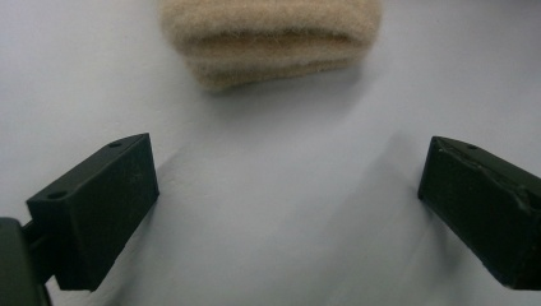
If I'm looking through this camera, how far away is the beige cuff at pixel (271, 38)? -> From where the picture was taken, the beige cuff at pixel (271, 38) is about 3.5in away.
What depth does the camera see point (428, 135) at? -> Relative to the camera, point (428, 135) sits at a depth of 4.3in.
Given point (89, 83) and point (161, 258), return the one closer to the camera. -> Comparing how far point (89, 83) and point (161, 258) are from the camera, the nearer is point (161, 258).
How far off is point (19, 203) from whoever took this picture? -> The depth of point (19, 203) is 3.7in.
